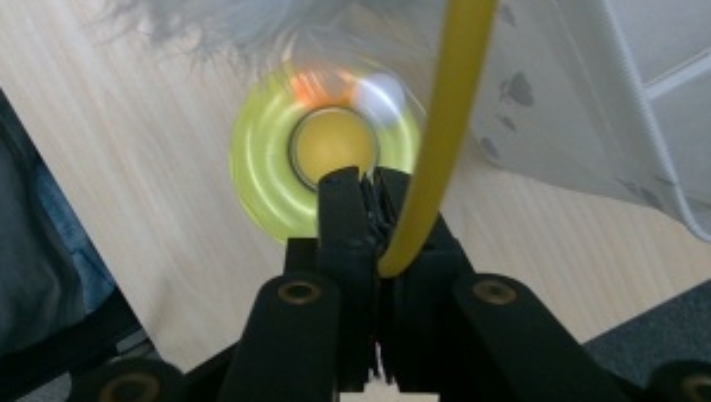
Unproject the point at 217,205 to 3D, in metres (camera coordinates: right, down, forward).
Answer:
(-0.102, 0.003, 0.375)

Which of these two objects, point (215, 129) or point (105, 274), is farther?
point (105, 274)

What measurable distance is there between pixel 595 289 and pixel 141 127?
0.365 metres

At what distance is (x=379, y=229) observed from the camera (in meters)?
0.094

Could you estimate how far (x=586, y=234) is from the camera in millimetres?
407

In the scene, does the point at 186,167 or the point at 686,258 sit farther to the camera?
the point at 686,258

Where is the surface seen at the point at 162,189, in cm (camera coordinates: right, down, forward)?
(-14.1, -0.9, 36.9)

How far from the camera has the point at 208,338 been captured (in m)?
0.392

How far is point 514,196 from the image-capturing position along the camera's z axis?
1.299 ft

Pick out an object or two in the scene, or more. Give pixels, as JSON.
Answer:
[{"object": "thin yellow wand", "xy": [448, 72]}]

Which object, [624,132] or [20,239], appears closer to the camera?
[624,132]

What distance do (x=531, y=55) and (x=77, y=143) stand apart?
306 mm

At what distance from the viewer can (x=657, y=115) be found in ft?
1.162

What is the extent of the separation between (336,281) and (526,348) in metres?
0.031

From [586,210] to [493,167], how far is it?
3.17 inches

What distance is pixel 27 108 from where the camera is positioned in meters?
0.350

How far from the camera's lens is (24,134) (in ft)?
1.220

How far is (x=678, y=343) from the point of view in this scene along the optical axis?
114.7 cm
